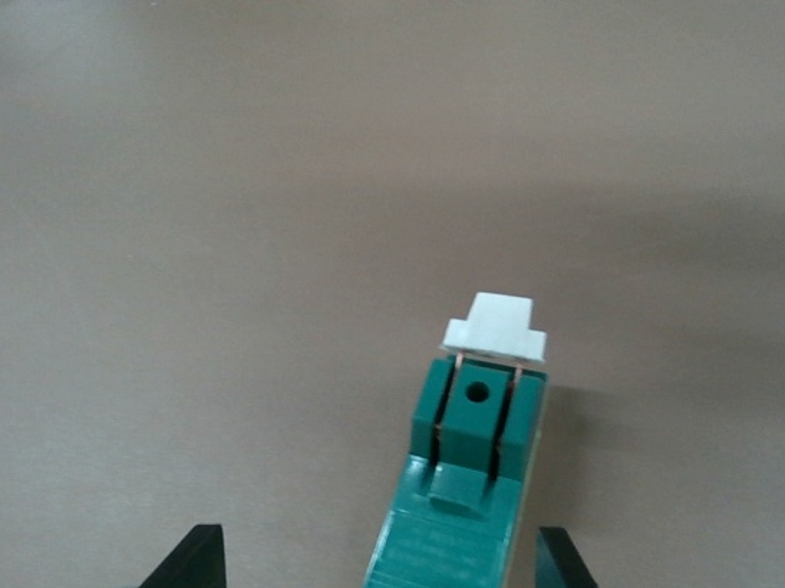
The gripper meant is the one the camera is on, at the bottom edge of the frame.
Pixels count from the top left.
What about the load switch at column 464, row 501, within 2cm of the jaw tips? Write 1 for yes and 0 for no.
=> 0
